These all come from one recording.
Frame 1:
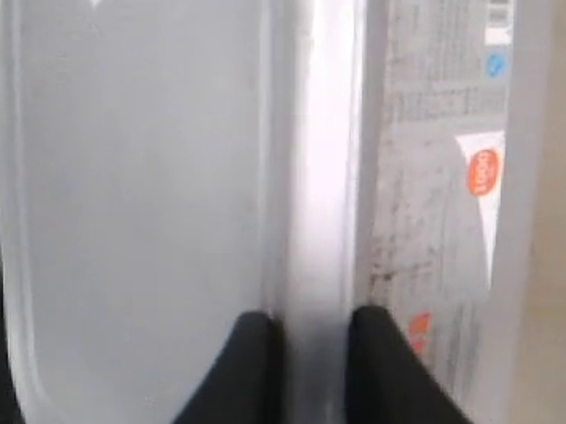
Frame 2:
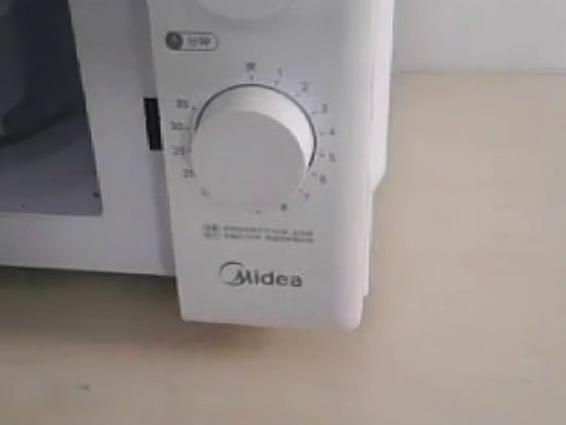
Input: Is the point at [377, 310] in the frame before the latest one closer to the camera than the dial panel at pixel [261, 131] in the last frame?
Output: yes
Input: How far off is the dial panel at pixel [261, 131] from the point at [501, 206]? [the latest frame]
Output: 23.0 centimetres
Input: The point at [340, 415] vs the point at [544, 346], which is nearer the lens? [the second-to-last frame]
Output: the point at [340, 415]
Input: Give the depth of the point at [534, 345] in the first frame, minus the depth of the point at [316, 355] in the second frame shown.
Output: -24.1 centimetres
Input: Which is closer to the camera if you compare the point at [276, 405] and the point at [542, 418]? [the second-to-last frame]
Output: the point at [276, 405]
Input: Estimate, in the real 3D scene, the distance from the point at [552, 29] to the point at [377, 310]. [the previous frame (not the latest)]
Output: 7.8 centimetres
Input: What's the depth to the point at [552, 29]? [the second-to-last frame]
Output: 15.8 centimetres
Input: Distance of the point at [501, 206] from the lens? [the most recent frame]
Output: 51.4 centimetres
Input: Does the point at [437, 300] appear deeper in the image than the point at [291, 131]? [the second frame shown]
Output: yes
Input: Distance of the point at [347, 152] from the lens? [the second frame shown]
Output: 34.1 centimetres
